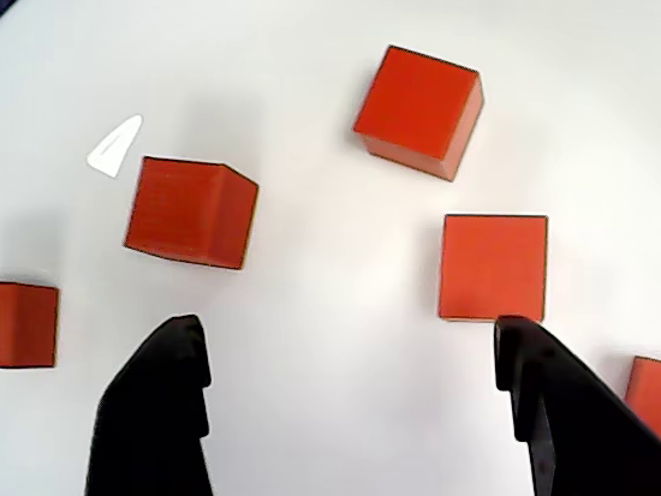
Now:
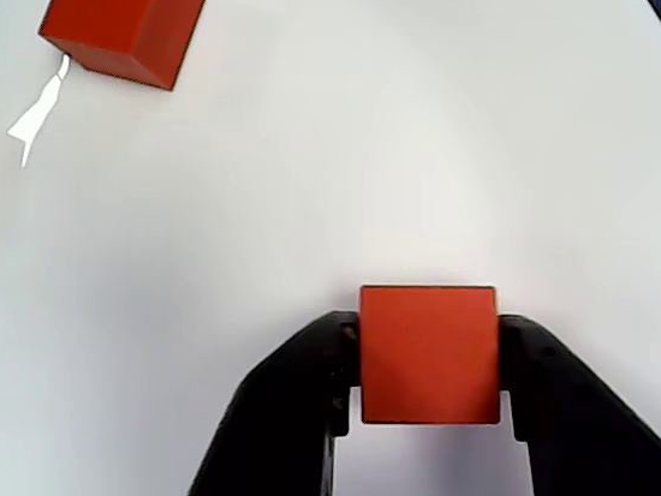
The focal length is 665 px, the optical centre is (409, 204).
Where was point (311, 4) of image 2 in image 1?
[575, 117]
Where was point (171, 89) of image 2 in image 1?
[452, 180]
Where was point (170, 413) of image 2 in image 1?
[442, 460]
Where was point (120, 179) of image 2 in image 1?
[402, 258]
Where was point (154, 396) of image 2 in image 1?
[428, 446]
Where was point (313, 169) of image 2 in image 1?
[580, 265]
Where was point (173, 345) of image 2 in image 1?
[451, 404]
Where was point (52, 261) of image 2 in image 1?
[323, 326]
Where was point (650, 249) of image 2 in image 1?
out of view
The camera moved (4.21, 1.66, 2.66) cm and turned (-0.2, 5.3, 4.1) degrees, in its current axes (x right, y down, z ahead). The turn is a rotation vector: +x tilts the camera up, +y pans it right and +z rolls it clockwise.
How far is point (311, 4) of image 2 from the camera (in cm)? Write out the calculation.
Same point in image 1: (575, 117)
Lens distortion: too large to triangulate
Depth ≈ 12.4 cm
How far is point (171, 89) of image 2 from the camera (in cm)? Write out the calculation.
Same point in image 1: (452, 180)
Lens distortion: too large to triangulate
Depth ≈ 12.1 cm
